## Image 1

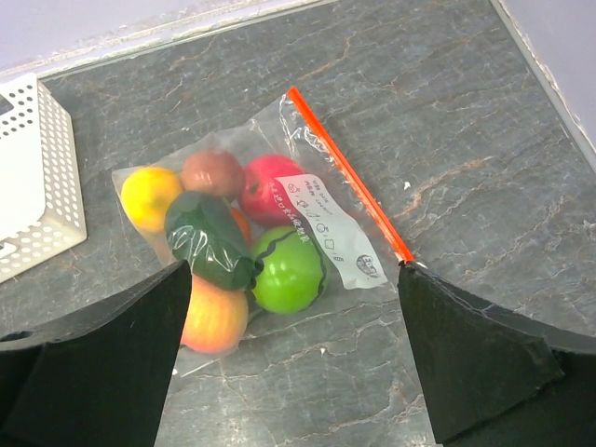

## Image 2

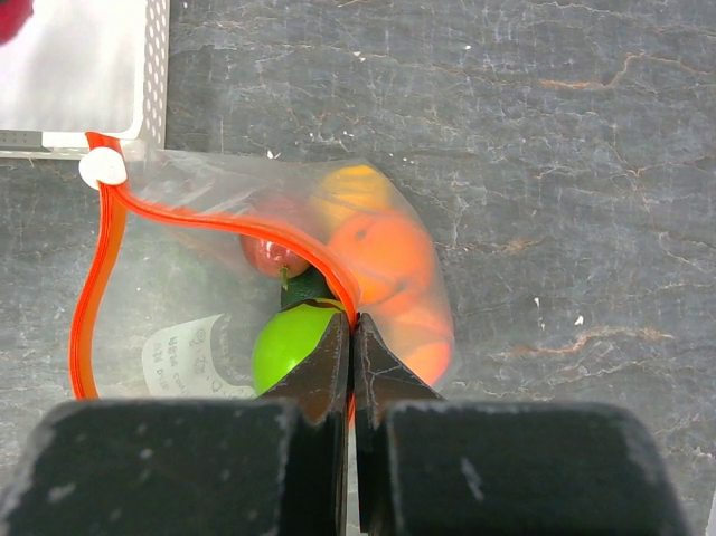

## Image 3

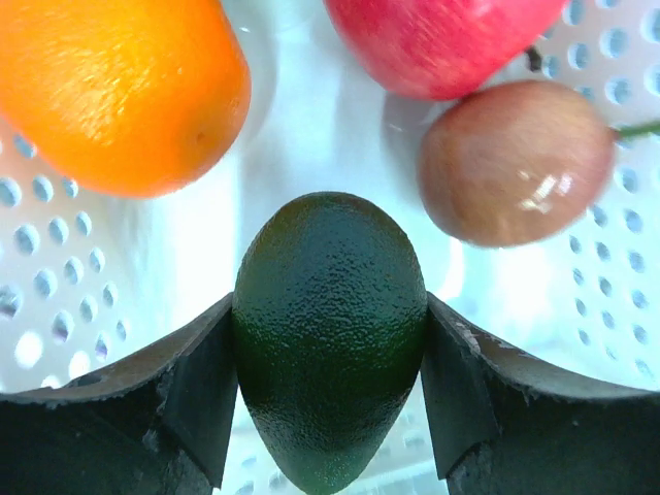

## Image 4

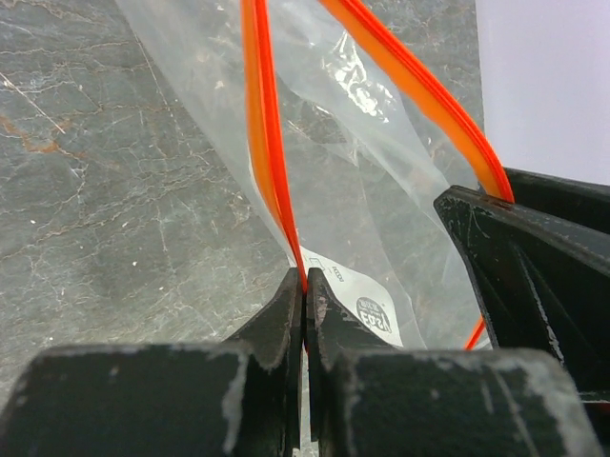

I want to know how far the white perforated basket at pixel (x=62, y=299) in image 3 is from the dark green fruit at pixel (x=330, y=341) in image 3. 94 mm
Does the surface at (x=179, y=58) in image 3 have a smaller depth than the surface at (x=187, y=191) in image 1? Yes
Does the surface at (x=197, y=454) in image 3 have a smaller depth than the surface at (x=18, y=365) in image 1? No
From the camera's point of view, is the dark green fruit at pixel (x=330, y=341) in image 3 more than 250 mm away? No
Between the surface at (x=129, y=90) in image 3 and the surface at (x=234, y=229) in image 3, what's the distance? 82 mm
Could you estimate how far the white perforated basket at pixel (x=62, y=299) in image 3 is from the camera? 132 mm
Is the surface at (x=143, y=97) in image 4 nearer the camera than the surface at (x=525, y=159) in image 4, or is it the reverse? The surface at (x=143, y=97) in image 4
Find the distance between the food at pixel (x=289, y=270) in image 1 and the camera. 314 mm
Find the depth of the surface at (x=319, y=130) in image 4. 369 mm
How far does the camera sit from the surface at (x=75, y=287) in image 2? 368 mm
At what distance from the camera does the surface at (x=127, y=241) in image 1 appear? 465 mm
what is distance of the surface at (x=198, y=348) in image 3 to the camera 95 mm
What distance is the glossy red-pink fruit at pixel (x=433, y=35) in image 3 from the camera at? 113 mm
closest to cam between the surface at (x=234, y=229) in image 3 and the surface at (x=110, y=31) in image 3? The surface at (x=110, y=31) in image 3
